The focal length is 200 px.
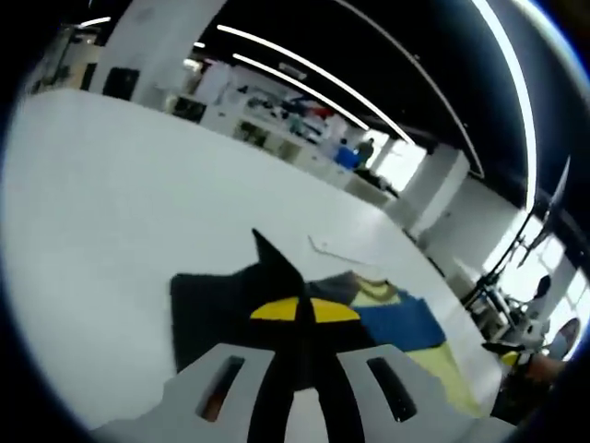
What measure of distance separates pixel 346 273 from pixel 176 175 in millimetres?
377

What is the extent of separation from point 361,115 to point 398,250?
6402 mm

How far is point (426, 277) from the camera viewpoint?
0.597 m

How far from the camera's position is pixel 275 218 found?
0.397m

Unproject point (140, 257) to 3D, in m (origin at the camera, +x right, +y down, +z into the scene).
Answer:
(-0.176, 0.045, 0.155)

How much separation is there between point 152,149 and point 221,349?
1.578ft

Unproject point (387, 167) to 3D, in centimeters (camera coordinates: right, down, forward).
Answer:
(249.5, -144.4, 526.4)

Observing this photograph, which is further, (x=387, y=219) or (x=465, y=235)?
(x=465, y=235)

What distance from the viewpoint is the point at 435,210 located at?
3613 mm

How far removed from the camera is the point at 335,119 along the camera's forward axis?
589.1 centimetres

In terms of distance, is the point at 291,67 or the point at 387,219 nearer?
the point at 387,219

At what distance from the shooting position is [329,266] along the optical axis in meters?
0.351

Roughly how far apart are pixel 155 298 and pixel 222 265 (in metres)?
0.099

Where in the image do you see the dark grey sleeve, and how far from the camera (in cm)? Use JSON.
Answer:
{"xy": [217, 309], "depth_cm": 15.9}

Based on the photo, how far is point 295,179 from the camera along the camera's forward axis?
0.731m

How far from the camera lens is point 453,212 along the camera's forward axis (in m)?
3.716

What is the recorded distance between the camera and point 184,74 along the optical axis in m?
1.363
